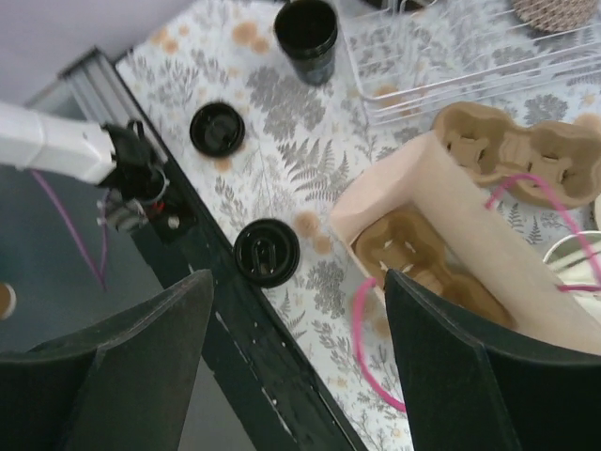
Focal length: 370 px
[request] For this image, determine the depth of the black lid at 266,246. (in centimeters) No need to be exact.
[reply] The camera is 46 centimeters from the black lid at 266,246.
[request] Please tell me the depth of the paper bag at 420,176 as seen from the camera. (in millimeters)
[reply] Its depth is about 352 millimeters.
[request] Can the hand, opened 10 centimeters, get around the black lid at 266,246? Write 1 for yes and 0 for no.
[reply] 1
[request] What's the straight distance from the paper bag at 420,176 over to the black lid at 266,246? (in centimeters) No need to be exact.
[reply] Somewhere around 21 centimeters.
